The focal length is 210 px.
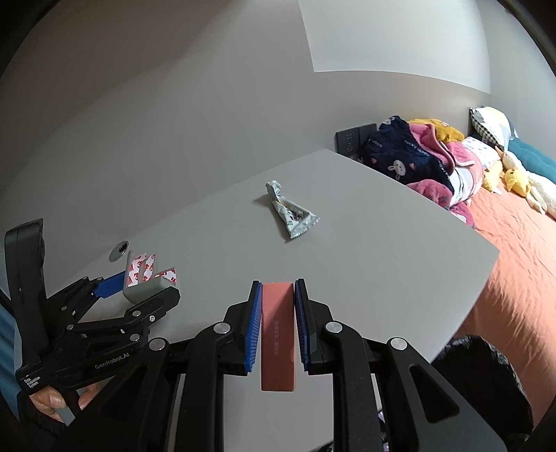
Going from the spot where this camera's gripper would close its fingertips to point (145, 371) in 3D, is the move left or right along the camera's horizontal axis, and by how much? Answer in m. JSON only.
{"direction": "left", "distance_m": 0.045}

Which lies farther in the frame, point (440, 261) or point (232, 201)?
point (232, 201)

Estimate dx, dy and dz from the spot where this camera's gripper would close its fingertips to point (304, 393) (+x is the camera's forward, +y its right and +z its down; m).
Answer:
(0.033, 0.024, 0.116)

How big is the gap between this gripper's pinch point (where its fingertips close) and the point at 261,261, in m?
0.172

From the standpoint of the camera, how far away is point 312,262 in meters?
0.279

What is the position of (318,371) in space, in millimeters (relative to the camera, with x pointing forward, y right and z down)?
(63, 14, 48)

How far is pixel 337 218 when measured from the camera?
0.332 m

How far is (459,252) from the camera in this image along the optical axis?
0.227 m

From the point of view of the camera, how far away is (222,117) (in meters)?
0.391

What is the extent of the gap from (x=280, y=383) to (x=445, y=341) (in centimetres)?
19.7

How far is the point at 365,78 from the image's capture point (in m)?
0.468

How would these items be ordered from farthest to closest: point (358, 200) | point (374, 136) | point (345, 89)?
point (374, 136)
point (345, 89)
point (358, 200)

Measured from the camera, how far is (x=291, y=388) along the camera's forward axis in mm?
85

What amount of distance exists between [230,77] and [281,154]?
0.231 m

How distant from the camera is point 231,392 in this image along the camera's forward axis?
17.2 centimetres

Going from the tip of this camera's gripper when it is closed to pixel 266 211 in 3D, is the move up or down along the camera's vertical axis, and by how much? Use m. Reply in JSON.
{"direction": "up", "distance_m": 0.076}

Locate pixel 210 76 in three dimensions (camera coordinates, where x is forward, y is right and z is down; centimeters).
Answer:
(32.5, -13.7, -31.5)

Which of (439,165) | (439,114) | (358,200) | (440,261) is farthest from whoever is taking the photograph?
(439,114)

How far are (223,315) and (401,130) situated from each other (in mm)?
617

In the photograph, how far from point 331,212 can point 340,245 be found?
0.251 feet

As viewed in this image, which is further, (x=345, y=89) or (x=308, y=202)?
(x=345, y=89)

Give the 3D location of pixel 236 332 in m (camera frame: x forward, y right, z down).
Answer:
(0.078, -0.017, 0.039)

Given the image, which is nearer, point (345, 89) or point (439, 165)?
point (439, 165)

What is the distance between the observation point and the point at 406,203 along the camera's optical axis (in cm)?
32.6

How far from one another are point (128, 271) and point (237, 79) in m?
0.405

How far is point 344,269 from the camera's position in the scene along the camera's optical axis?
26.0cm

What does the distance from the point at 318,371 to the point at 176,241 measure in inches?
14.84
